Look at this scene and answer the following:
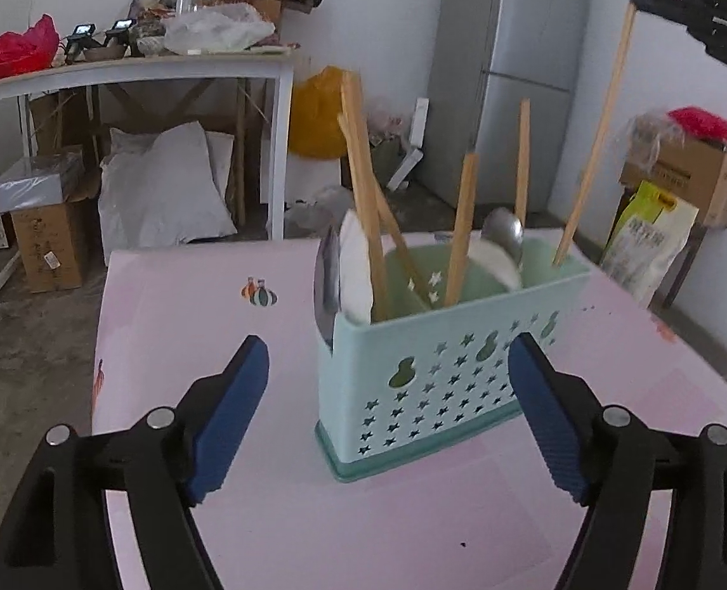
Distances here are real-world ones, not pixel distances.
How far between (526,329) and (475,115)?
1.716 meters

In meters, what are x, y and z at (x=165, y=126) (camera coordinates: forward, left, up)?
(1.508, 0.932, 0.739)

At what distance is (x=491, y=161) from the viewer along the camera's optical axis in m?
1.758

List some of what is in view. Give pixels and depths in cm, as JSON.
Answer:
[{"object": "metal spoon", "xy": [505, 229], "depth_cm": 22.7}, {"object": "pink table", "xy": [261, 503], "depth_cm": 22.1}, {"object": "white spoon", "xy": [356, 276], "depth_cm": 17.2}, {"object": "grey fridge", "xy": [508, 60], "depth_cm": 146.9}, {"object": "cluttered white table", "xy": [121, 73], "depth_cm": 64.2}, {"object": "teal perforated basket", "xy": [451, 371], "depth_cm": 21.7}]

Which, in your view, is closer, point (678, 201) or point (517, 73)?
point (678, 201)

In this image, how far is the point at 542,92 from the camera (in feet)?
5.258

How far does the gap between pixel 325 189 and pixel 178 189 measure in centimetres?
55.3

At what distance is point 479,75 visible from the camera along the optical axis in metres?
1.552

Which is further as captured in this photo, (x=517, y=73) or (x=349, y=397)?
(x=517, y=73)

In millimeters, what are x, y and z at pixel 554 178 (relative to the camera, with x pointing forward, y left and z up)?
(1939, -1078, 637)

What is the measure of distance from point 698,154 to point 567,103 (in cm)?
94.1

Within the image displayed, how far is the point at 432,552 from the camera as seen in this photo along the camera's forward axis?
203 mm

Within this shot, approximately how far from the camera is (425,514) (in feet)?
0.744

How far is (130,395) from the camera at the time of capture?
271 millimetres

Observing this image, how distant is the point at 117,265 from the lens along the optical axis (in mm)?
419

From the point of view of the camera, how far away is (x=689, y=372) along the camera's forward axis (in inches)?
13.30

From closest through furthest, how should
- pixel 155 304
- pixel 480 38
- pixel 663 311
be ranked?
1. pixel 155 304
2. pixel 663 311
3. pixel 480 38

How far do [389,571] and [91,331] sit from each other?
43.09 inches
